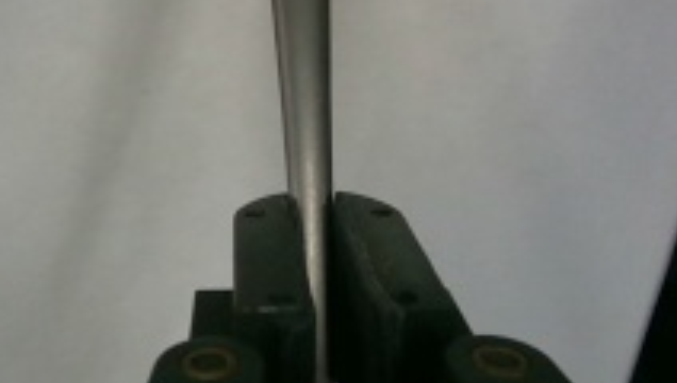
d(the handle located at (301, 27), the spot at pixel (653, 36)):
15 cm
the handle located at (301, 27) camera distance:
9 cm
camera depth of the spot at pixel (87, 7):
17 cm
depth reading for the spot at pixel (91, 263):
16 cm
